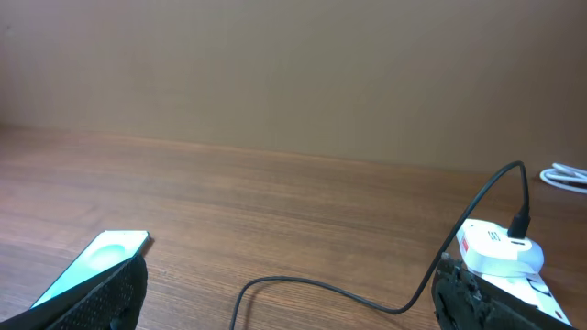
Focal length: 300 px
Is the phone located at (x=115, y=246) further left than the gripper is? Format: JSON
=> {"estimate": true}
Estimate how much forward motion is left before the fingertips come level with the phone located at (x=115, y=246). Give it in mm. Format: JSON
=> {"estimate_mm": 215}
